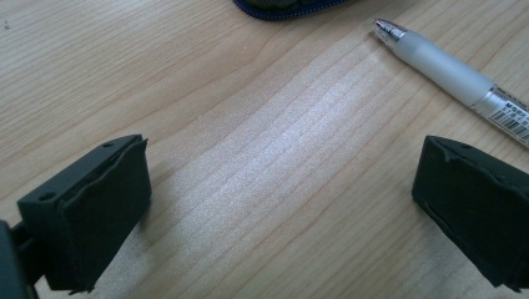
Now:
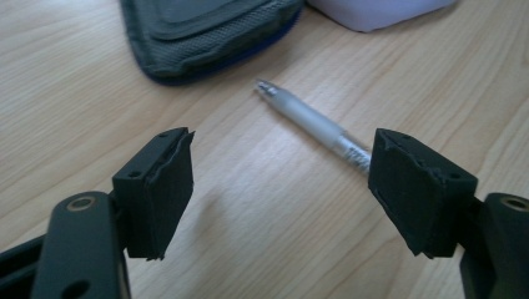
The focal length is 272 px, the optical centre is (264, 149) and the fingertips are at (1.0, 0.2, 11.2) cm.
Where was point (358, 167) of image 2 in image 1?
[512, 129]
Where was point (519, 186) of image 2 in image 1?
out of view
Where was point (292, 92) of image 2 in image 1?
[423, 34]
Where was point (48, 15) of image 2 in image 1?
out of view
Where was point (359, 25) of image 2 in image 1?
out of view
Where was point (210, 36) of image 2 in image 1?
out of view
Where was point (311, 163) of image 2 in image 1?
[443, 122]
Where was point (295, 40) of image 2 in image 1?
out of view
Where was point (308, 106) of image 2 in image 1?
[445, 53]
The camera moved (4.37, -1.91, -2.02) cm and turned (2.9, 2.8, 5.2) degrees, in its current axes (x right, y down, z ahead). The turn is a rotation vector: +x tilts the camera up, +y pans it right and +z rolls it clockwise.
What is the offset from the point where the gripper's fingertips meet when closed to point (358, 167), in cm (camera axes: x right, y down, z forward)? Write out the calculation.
Same point in image 1: (512, 129)
Lens distortion: small
With the camera's turn undone = (512, 129) rotated by (-2.9, -2.8, -5.2) degrees = (486, 123)
Parallax in x = 486 - 358 = 128 px
Pixels from centre = 486 - 264 = 222 px
Depth = (focal length * move right - pixels from centre * move ahead) / parallax = (272 * 4.37 - 222 * (-2.02)) / 128 = (1188.64 - (-448.44)) / 128 = 1637.08 / 128 = 12.8 cm
Right of the camera = (x - centre x) * depth / focal length = (358 - 264) * 12.8 / 272 = 4.4 cm
Down from the camera = (y - centre y) * depth / focal length = (167 - 149) * 12.8 / 272 = 0.8 cm
From the fingertips = (right, down, depth) - fingertips = (4.4, 0.8, 12.8) - (1.0, 0.2, 11.2) = (3.4, 0.6, 1.6) cm
Is that point where the fingertips would close? maybe
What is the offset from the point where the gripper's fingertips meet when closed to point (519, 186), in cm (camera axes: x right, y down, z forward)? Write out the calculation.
Same point in image 1: out of view, so can't triangulate
Depth: about 13.0 cm
Right of the camera = (x - centre x) * depth / focal length = (519 - 264) * 13.0 / 272 = 12.2 cm
Down from the camera = (y - centre y) * depth / focal length = (186 - 149) * 13.0 / 272 = 1.8 cm
From the fingertips = (right, down, depth) - fingertips = (12.2, 1.8, 13.0) - (1.0, 0.2, 11.2) = (11.2, 1.6, 1.8) cm
Is that point where the fingertips would close? no
